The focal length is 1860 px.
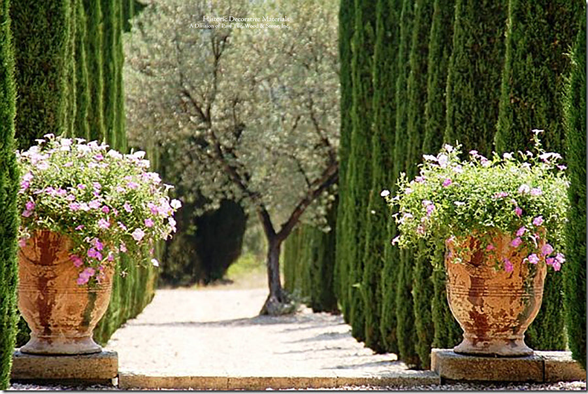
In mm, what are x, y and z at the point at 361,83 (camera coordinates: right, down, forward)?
(937, -1575, 25734)

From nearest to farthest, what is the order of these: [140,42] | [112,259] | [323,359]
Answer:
1. [112,259]
2. [323,359]
3. [140,42]

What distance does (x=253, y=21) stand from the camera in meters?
29.9

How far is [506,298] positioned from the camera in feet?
40.8

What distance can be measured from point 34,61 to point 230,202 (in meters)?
35.7

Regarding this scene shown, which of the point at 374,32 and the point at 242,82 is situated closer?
the point at 374,32

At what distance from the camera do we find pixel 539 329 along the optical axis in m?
14.1

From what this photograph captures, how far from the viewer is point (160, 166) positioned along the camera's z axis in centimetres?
3712

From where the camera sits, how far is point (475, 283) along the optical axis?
492 inches

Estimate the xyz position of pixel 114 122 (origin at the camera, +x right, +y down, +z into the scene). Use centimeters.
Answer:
(-218, -90, 2255)

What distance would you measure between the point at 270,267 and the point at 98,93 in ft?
43.9

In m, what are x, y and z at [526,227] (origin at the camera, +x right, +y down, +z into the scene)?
(1.54, 0.20, 12.25)

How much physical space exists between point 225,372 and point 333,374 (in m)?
0.76

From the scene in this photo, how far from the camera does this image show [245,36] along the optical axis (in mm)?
31031

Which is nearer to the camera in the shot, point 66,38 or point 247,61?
point 66,38

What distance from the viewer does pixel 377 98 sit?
76.1 feet

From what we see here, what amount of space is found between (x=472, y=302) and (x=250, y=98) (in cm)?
1928

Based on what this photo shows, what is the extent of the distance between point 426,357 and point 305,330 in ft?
35.1

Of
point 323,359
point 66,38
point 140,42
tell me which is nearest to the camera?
point 66,38

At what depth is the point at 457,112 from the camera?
52.8ft

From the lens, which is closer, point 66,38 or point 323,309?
point 66,38

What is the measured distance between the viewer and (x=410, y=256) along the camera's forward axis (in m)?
18.8

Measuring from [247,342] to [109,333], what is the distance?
388 cm
